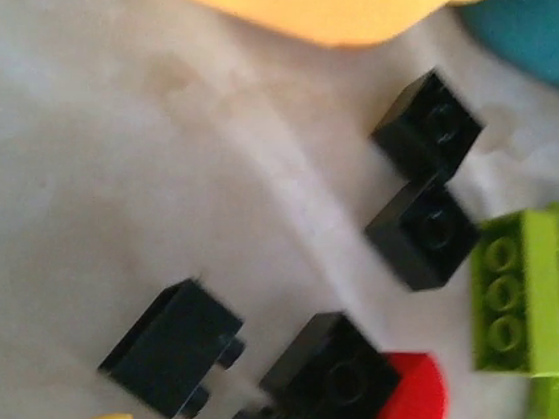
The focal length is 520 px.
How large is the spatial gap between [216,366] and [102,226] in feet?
0.182

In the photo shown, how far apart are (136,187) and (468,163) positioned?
0.473 feet

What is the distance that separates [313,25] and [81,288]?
11.5cm

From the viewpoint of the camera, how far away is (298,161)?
7.64 inches

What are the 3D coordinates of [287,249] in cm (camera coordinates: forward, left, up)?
(18.4, -0.3, -1.4)

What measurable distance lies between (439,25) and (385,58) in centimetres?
4.0

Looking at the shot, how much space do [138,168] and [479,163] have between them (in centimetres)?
15.0

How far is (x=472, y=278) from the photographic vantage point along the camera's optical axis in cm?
21.5

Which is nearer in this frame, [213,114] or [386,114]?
[213,114]

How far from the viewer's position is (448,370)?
0.659ft

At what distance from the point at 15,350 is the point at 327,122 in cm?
13.0

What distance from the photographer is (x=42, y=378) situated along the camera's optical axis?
0.475ft

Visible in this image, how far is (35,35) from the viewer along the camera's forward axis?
16.7 cm

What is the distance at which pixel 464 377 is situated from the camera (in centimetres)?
20.3

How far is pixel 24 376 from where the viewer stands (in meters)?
0.143

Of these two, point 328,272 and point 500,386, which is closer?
point 328,272

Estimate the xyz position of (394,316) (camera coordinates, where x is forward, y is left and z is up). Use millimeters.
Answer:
(196, -45, -41)

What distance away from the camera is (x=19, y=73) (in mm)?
162

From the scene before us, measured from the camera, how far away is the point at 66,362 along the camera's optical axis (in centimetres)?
14.8

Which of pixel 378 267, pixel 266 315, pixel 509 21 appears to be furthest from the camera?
pixel 509 21

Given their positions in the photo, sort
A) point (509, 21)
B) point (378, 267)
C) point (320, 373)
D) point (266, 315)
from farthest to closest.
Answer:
point (509, 21), point (378, 267), point (266, 315), point (320, 373)

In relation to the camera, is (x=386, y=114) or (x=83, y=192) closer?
(x=83, y=192)

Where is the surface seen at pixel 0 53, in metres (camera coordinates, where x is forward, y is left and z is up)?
(0.161, 0.080, 0.045)
